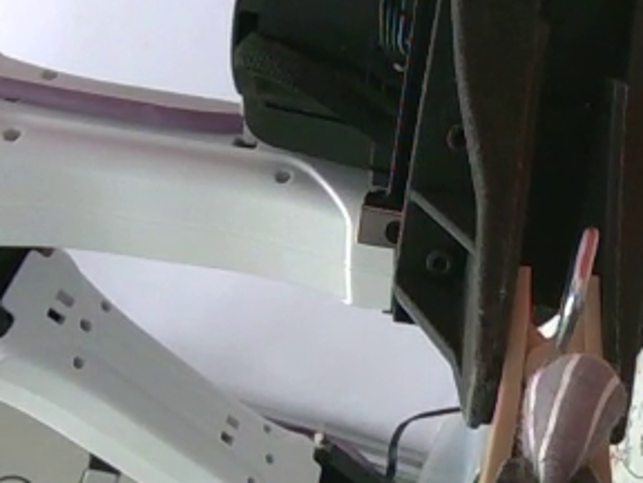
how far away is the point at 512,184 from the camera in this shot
18.3 cm.
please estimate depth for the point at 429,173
22.8 cm.
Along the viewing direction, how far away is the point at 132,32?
74.8 cm.
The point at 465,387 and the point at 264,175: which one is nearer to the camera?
The point at 465,387.
